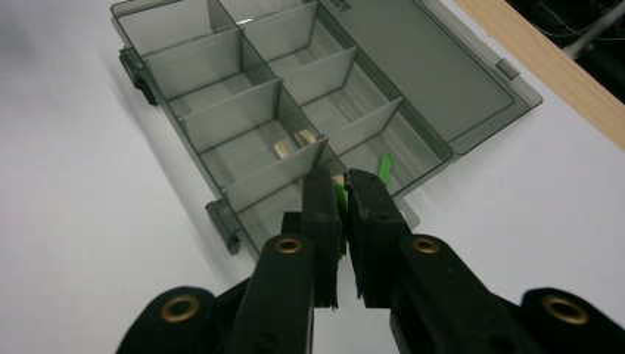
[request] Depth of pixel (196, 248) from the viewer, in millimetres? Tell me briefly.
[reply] Pixel (196, 248) has a depth from the camera of 186 millimetres.
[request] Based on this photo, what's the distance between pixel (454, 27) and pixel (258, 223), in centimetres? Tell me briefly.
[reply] The direct distance between pixel (454, 27) and pixel (258, 223) works out to 26.0 centimetres.
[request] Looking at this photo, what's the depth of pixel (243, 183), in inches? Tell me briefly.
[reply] Pixel (243, 183) sits 6.5 inches from the camera.
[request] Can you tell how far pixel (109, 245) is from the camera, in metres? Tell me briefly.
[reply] The z-distance from the camera to pixel (109, 245) is 0.179 metres.
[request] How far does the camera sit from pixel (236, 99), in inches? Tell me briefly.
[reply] The camera is separated from pixel (236, 99) by 7.3 inches.
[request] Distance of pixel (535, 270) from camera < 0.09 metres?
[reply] No.
